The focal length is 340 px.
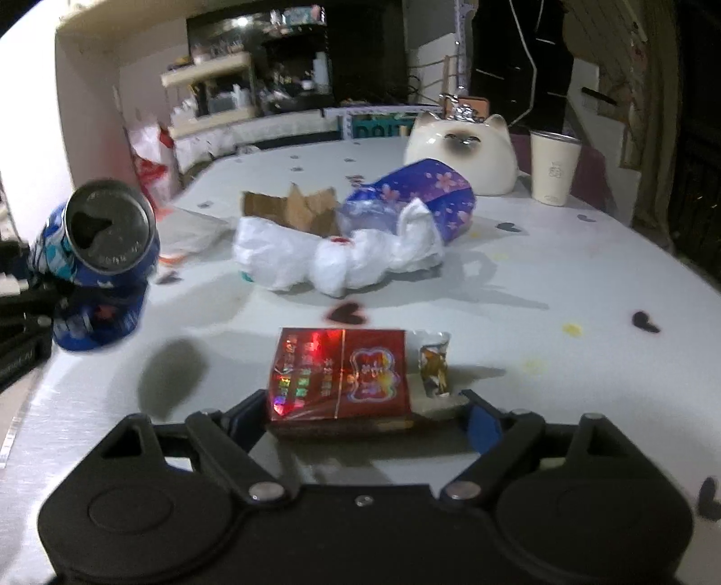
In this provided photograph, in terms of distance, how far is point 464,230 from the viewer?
0.327 metres

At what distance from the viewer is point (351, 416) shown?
0.119 metres

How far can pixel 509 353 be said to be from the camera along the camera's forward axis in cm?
18.9

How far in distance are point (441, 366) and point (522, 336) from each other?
91 millimetres

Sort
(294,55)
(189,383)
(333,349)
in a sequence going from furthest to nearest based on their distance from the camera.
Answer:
(294,55) > (189,383) > (333,349)

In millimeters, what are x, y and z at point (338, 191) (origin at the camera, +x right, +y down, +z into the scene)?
(-44, -178, 470)

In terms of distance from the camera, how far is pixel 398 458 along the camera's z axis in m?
0.139

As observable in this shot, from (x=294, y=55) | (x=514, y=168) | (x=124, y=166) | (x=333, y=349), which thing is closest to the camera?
(x=333, y=349)

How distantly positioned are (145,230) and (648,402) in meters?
0.294

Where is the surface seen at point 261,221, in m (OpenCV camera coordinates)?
(-0.077, -0.066, 0.227)

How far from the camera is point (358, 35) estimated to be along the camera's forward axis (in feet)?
3.502

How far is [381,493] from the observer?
0.187 feet

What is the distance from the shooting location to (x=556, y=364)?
0.178 m

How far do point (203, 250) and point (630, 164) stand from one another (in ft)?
6.030

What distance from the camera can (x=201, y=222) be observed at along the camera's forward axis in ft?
0.997

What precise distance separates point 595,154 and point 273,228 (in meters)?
1.378

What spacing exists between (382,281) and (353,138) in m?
0.910

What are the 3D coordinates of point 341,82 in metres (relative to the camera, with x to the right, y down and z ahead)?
(-0.098, -0.856, 1.029)

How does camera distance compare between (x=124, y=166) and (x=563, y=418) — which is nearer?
(x=563, y=418)

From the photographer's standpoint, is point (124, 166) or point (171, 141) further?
point (124, 166)

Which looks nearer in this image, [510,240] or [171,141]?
[510,240]

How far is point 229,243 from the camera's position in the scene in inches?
13.40

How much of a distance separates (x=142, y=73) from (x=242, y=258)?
1566 mm
